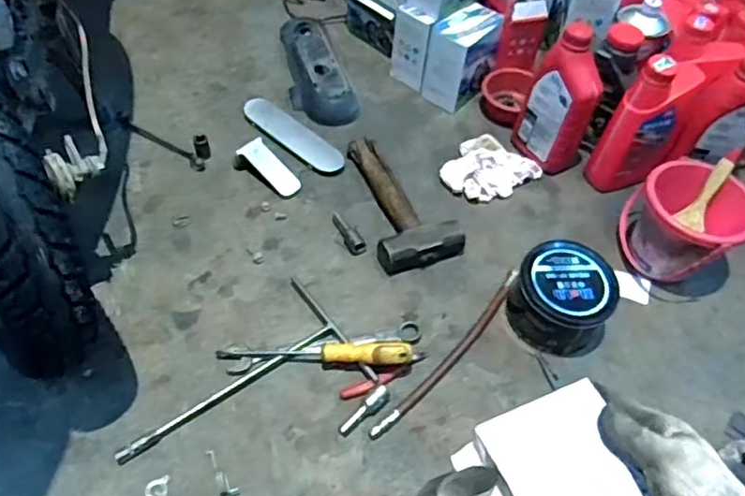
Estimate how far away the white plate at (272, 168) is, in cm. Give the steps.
Edge pixels: (245, 144), (292, 196)
Actual span ≈ 11.3 cm
Apparent span = √((292 − 245)² + (196 − 144)²) = 70 px
Focal length ≈ 600 px
Depth = focal length × actual span ÷ apparent span = 600 × 11.3 ÷ 70 = 96.9 cm
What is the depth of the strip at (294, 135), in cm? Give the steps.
Edge pixels: (245, 101), (341, 170)
Actual span ≈ 20.0 cm
Apparent span = √((341 − 245)² + (170 − 101)²) = 118 px
Depth = focal length × actual span ÷ apparent span = 600 × 20.0 ÷ 118 = 101.7 cm
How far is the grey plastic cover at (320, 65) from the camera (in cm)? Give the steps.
Edge pixels: (287, 20), (337, 126)
Actual span ≈ 21.9 cm
Apparent span = √((337 − 287)² + (126 − 20)²) = 117 px
Depth = focal length × actual span ÷ apparent span = 600 × 21.9 ÷ 117 = 112.3 cm
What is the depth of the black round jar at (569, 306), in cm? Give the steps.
Edge pixels: (585, 245), (539, 351)
Actual span ≈ 15.4 cm
Apparent span = √((585 − 539)² + (351 − 245)²) = 116 px
Depth = focal length × actual span ÷ apparent span = 600 × 15.4 ÷ 116 = 79.7 cm
